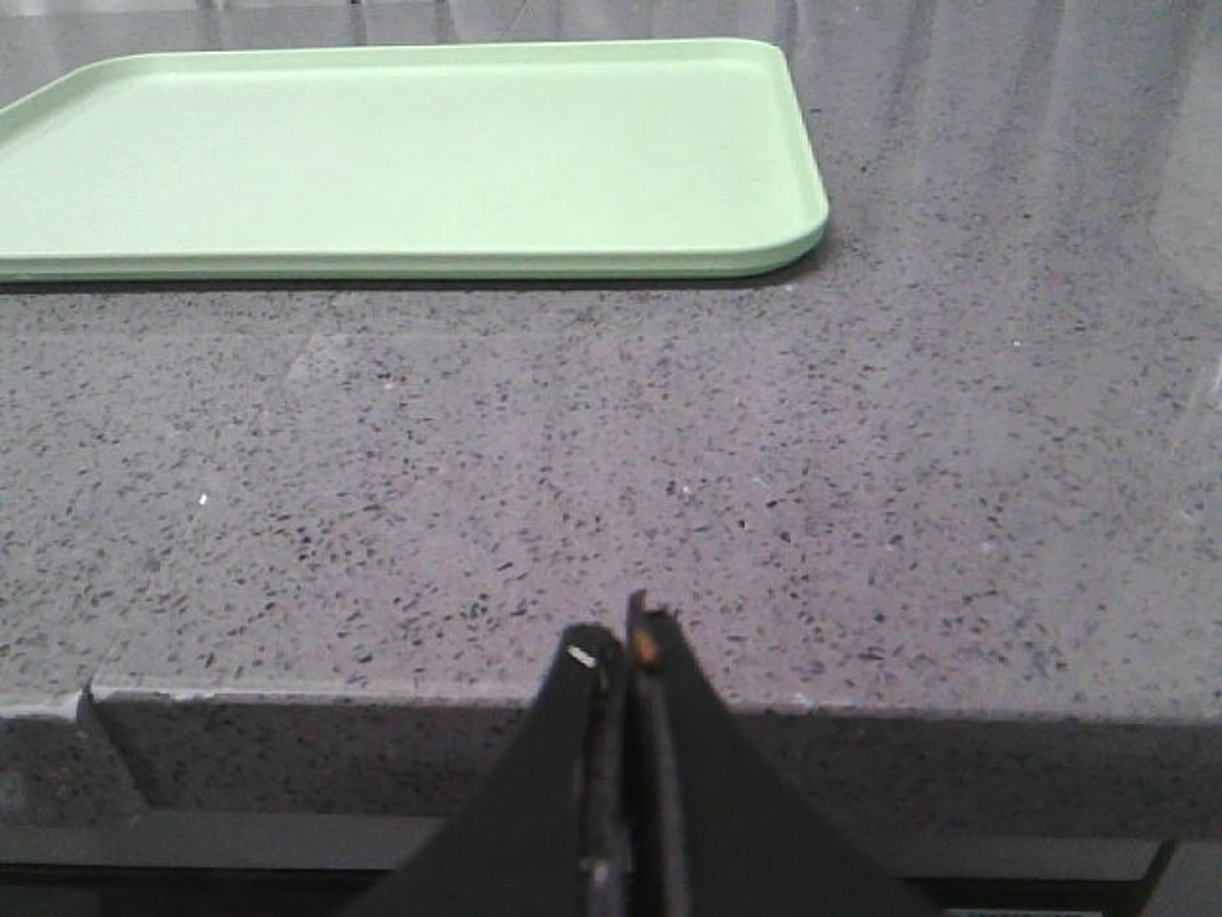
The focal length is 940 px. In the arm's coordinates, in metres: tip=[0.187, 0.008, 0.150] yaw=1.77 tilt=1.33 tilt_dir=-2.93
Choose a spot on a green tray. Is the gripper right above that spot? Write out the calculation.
Green tray: pixel (604, 157)
Where the gripper would land: (652, 902)
Offset right in the image ~ -0.007 m
Offset up in the image ~ 0.317 m
Image right, in the arm's axes = (cos(yaw), sin(yaw)) = (cos(1.77), sin(1.77)) = (-0.198, 0.980)
Image up, in the arm's axes = (-sin(yaw), cos(yaw)) = (-0.980, -0.198)
Move = offset right * image right + offset up * image up = -0.007 * (-0.198, 0.980) + 0.317 * (-0.980, -0.198) = (-0.309, -0.070) m
Target = tip + move = (0.187, 0.008) + (-0.309, -0.070) = (-0.122, -0.062) m
Length of the move = sqrt((-0.309)**2 + (-0.070)**2) = 0.317 m
Lined up (within 0.02 m)? 0.317 >= 0.02, so no
